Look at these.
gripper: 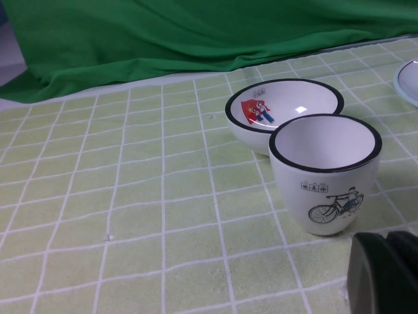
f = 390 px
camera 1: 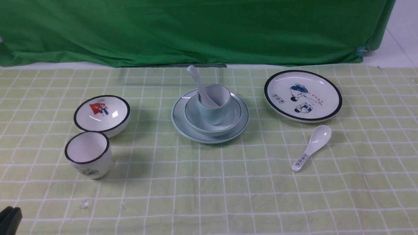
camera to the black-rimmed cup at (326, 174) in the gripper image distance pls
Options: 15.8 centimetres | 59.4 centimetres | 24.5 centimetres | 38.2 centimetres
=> 24.5 centimetres
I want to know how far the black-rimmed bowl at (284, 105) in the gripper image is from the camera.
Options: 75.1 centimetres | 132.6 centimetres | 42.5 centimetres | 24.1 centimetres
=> 42.5 centimetres
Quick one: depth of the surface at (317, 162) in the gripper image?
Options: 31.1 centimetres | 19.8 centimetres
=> 31.1 centimetres
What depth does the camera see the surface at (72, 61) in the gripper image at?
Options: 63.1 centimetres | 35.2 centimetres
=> 63.1 centimetres
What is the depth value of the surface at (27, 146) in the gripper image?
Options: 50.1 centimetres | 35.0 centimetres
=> 50.1 centimetres
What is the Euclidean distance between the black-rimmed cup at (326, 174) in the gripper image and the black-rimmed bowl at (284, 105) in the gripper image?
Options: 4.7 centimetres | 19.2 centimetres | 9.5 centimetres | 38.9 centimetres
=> 19.2 centimetres
